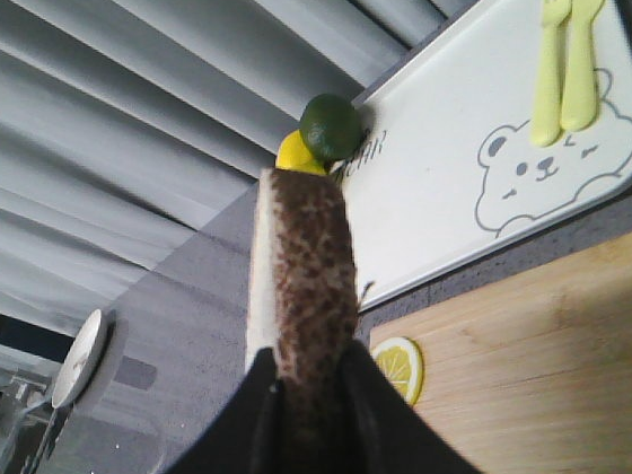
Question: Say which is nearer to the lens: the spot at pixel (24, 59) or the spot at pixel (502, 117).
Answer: spot at pixel (502, 117)

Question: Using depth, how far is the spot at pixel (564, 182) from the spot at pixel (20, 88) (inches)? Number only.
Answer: 27.6

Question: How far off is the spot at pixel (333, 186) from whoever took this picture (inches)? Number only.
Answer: 4.7

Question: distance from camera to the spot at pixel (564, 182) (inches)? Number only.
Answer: 13.3

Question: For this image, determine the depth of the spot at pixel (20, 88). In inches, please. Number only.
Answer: 29.4

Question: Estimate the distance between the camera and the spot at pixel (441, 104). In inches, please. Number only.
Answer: 19.5

